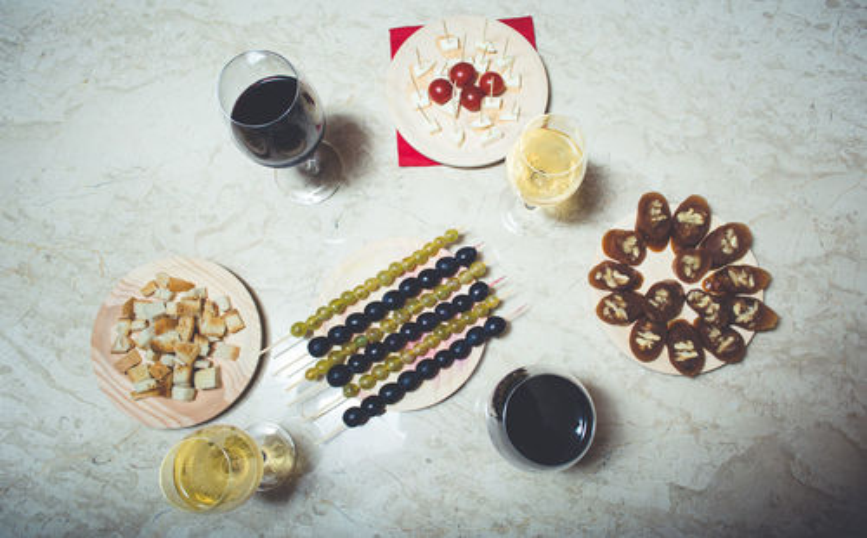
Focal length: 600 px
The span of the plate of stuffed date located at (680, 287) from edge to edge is seventeen centimetres.
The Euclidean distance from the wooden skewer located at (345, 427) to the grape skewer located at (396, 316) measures eleven centimetres.
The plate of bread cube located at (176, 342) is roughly sixteen centimetres across.
